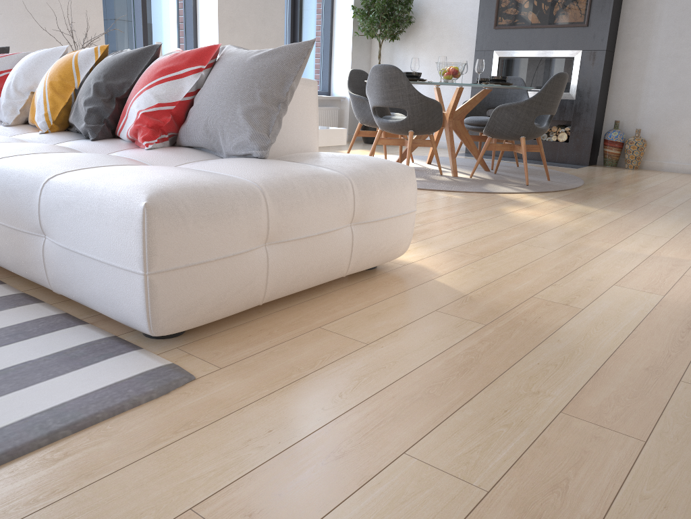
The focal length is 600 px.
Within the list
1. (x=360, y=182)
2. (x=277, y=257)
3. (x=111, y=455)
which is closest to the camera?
(x=111, y=455)

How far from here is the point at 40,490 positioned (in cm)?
102

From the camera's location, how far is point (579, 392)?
145 centimetres

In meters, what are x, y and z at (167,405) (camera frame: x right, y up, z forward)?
(-0.39, -0.32, 1.31)

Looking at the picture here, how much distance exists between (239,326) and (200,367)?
0.94 ft

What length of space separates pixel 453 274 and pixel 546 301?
394 mm

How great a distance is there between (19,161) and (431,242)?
68.8 inches

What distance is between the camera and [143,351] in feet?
5.06

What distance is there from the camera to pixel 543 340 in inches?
69.2

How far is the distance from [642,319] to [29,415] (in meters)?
1.79

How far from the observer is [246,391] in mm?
1385

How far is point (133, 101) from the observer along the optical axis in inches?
93.6

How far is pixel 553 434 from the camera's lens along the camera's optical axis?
127 centimetres

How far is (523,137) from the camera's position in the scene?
482 cm

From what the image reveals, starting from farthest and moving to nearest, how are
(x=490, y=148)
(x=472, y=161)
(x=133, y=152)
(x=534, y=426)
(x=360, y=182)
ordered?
(x=472, y=161) > (x=490, y=148) > (x=133, y=152) > (x=360, y=182) > (x=534, y=426)

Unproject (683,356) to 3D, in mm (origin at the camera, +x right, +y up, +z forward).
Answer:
(953, -273, 1689)

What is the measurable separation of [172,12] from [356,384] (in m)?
5.98

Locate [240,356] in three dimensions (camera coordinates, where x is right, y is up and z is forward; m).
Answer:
(-0.27, -0.25, 1.56)

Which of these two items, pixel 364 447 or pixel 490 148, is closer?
pixel 364 447

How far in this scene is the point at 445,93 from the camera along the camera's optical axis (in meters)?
7.80

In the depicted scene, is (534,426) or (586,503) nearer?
(586,503)

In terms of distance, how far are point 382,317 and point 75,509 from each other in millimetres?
1081

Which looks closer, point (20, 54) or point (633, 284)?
point (633, 284)
